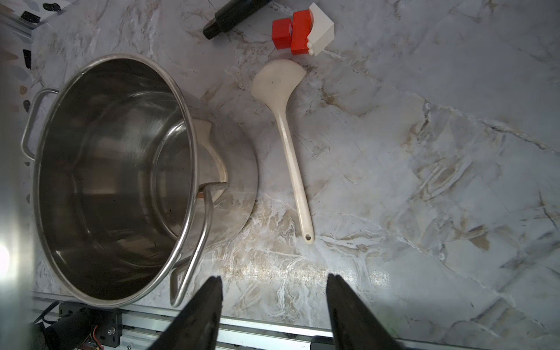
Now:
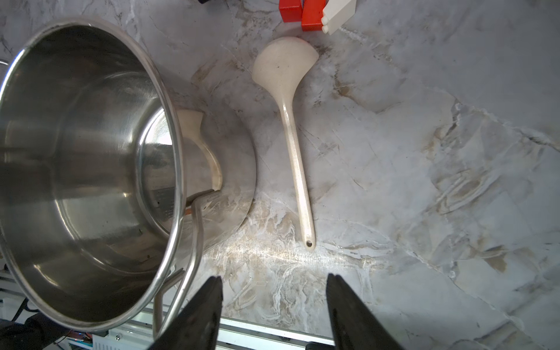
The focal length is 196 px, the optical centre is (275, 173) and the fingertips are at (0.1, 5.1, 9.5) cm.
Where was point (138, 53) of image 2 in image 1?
[163, 74]
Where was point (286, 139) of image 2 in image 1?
[282, 142]
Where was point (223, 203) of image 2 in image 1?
[228, 202]
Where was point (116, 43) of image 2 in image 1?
[144, 69]
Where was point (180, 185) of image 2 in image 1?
[194, 173]
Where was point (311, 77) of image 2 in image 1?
[302, 90]
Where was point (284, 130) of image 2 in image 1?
[280, 135]
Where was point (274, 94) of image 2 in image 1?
[270, 105]
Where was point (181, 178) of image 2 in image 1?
[195, 167]
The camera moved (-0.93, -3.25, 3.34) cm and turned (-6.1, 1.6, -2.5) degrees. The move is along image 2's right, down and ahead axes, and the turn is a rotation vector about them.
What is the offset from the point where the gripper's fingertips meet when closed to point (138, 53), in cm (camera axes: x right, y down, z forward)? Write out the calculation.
Same point in image 1: (163, 74)
Lens distortion: small
Without the rotation = (163, 74) rotated by (6.1, -1.6, 2.5) degrees = (153, 39)
Shift in x = 153 - 138 = 15 px
Pixels from centre = 153 - 275 = -122 px
Depth = (focal length * move right - pixels from centre * move ahead) / shift = (196 * (-0.93) - (-122) * 3.34) / 15 = (-182.28 - (-407.48)) / 15 = 225.2 / 15 = 15.0 cm
Right of the camera ~ -10.5 cm
Down from the camera ~ -8.6 cm
Offset = (right, down, depth) - fingertips = (-10.5, -8.6, 15.0) - (0.1, 5.1, 9.5) = (-10.6, -13.7, 5.5) cm
Is that point where the fingertips would close? no
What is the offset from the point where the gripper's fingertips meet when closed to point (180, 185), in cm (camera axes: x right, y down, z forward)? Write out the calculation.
Same point in image 1: (194, 173)
Lens distortion: small
Without the rotation = (194, 173) rotated by (6.1, -1.6, 2.5) degrees = (187, 148)
Shift in y = 148 - 185 = -37 px
Pixels from centre = 148 - 173 = -25 px
Depth = (focal length * move down - pixels from centre * move ahead) / shift = (196 * (-3.25) - (-25) * 3.34) / (-37) = (-637 - (-83.5)) / (-37) = -553.5 / (-37) = 15.0 cm
Right of the camera = (x - centre x) * depth / focal length = (180 - 275) * 15.0 / 196 = -7.3 cm
Down from the camera = (y - centre y) * depth / focal length = (185 - 173) * 15.0 / 196 = 0.9 cm
Offset = (right, down, depth) - fingertips = (-7.3, 0.9, 15.0) - (0.1, 5.1, 9.5) = (-7.4, -4.2, 5.5) cm
Is that point where the fingertips would close? no
